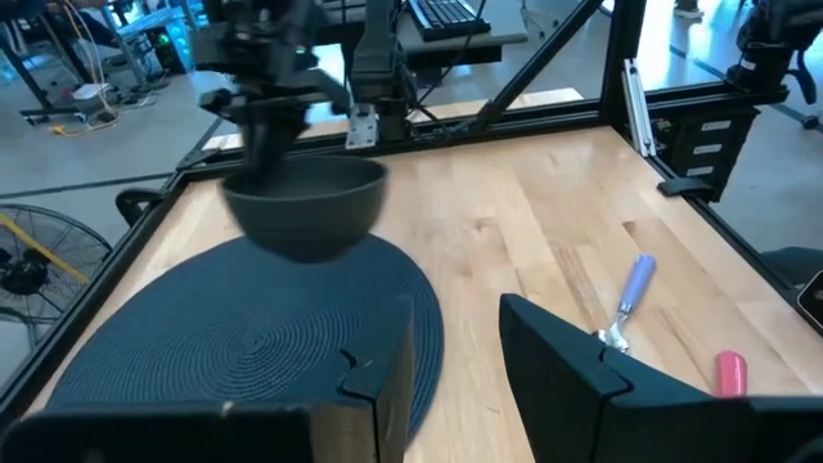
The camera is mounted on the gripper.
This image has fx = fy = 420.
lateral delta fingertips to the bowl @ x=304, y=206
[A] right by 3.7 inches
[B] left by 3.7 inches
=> B
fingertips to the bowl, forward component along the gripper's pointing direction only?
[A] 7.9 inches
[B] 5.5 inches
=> A
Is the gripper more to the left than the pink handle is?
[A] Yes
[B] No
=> A
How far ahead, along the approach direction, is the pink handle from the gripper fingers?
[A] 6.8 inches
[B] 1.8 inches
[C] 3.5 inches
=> A
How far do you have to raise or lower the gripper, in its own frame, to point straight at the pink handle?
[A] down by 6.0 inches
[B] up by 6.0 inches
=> A
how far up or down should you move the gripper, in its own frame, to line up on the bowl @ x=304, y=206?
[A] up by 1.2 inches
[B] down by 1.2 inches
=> B
